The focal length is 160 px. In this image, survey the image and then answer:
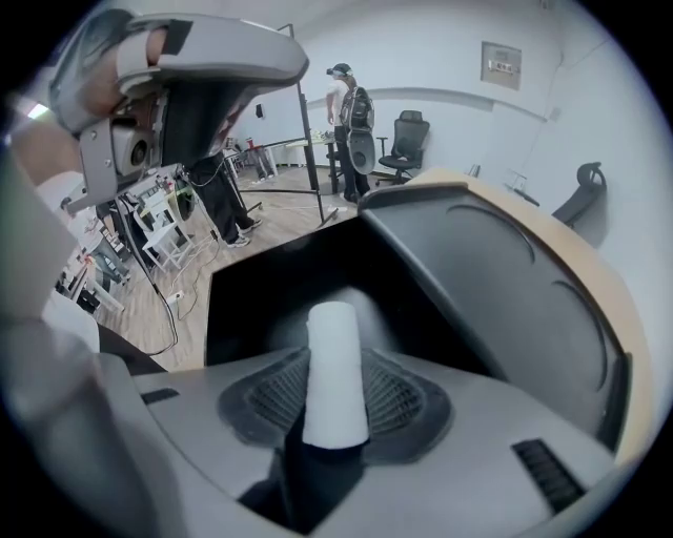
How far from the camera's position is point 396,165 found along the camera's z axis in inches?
74.35

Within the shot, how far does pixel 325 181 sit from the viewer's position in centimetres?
278.0

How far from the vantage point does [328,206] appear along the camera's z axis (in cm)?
214.2

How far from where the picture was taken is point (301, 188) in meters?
2.51

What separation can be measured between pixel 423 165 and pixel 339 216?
1741mm

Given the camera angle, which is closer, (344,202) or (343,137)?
(343,137)

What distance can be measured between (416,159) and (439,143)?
0.51 m

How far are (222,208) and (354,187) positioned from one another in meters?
1.64

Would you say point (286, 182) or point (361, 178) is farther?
point (286, 182)

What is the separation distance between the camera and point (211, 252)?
1576 millimetres

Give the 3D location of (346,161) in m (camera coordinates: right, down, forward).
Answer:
(0.095, -1.309, 1.695)

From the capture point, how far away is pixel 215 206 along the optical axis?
115.7 centimetres

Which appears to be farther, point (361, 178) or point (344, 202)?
point (344, 202)

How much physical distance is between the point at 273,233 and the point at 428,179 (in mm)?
1677

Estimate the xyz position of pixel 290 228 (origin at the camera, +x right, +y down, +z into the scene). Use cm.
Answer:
(-55.4, -46.8, 175.1)

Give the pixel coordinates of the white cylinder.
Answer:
[334,369]

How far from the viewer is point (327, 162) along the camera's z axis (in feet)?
10.59

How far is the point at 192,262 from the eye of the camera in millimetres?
1502
